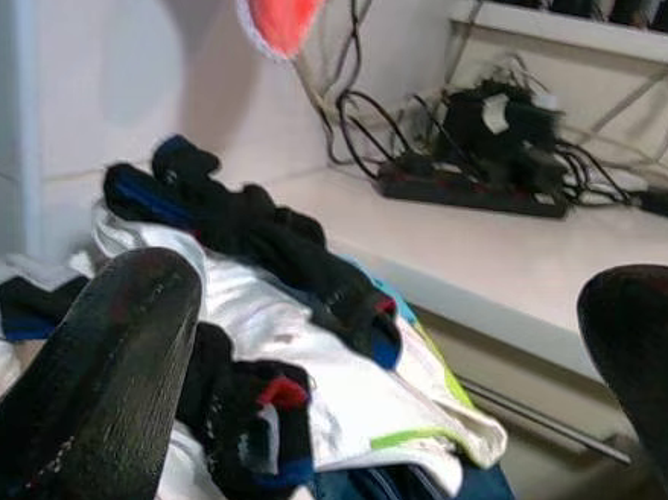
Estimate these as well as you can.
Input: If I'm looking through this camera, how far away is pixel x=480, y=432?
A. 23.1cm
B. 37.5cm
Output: B.
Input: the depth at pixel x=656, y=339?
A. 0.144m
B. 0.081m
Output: B.
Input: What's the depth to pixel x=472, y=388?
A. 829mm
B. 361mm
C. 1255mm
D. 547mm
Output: D.
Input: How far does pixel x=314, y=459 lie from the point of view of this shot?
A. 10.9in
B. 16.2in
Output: A.
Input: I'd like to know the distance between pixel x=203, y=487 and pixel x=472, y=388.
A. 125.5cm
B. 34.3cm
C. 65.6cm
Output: B.
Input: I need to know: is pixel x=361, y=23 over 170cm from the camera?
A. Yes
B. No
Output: B.
